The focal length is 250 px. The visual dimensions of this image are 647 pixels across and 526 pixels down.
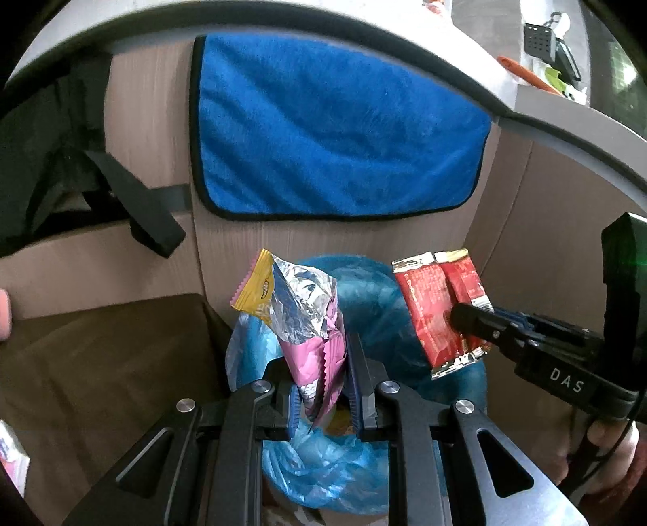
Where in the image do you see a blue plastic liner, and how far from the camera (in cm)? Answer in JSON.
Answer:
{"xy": [376, 295], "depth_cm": 29.7}

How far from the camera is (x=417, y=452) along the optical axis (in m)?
0.048

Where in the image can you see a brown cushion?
(101, 384)

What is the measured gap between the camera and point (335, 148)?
20.0 cm

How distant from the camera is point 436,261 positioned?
0.174m

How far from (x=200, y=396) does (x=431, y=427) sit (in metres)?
0.170

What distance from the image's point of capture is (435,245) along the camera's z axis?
0.362 m

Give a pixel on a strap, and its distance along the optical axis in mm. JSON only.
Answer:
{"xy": [134, 198], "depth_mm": 140}

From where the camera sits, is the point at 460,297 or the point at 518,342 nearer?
the point at 518,342

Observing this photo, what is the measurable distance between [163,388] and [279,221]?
186mm

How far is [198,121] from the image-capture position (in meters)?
0.142

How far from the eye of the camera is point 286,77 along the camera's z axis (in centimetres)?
14.6

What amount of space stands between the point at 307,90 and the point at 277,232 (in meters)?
0.139

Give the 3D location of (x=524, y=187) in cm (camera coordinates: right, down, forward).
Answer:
(30.0, -12.9, 26.6)

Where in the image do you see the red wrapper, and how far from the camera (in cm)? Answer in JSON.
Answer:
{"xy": [441, 307], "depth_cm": 16.3}

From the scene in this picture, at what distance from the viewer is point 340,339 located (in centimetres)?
9.9

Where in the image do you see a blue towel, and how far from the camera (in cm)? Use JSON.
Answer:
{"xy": [336, 129], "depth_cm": 18.8}

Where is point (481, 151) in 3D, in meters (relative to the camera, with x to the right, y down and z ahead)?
(0.225, -0.175, 0.272)

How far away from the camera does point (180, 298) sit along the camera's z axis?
23.4 cm

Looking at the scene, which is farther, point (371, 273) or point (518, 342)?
point (371, 273)

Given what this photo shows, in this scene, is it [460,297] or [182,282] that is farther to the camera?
[182,282]

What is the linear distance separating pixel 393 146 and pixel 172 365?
290 millimetres
